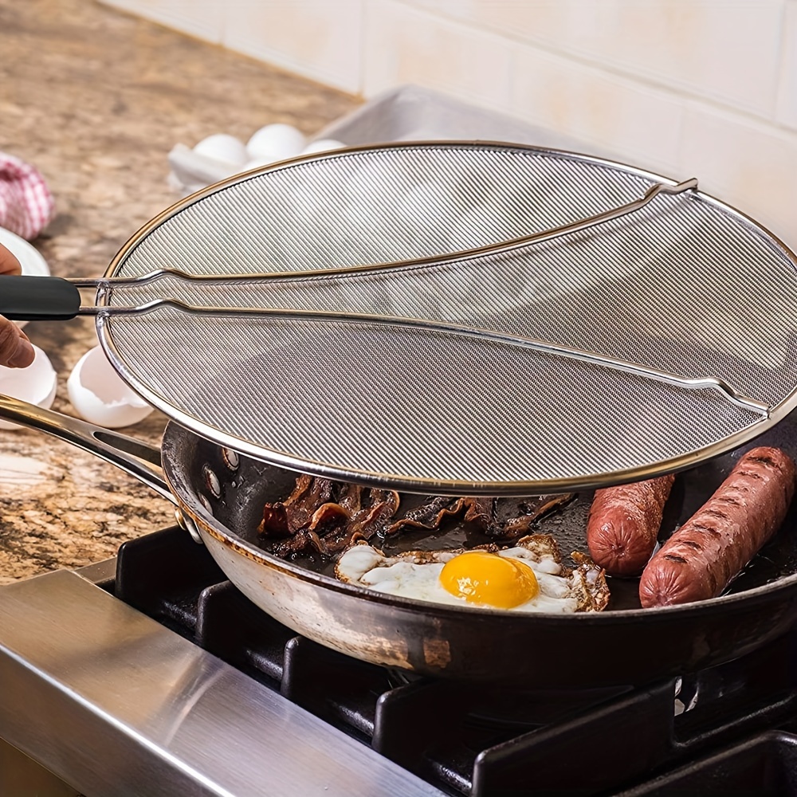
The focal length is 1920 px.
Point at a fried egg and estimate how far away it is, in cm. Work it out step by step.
Pixel: (483, 577)
Edges: (337, 567), (607, 586)
Size in the image = √((607 - 337)² + (586 - 567)²) = 271 px
Physical size ≈ 11.0 cm
Depth = focal length × physical size / size in the image = 1920 × 11.0 / 271 = 77.9 cm
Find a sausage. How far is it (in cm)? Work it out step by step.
Pixel: (626, 524)
Edges: (603, 567), (660, 476)
Size in the image = √((660 - 603)² + (567 - 476)²) = 107 px
Physical size ≈ 4.6 cm
Depth = focal length × physical size / size in the image = 1920 × 4.6 / 107 = 82.5 cm
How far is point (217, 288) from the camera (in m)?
0.804
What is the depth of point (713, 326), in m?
0.800
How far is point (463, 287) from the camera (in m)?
0.827
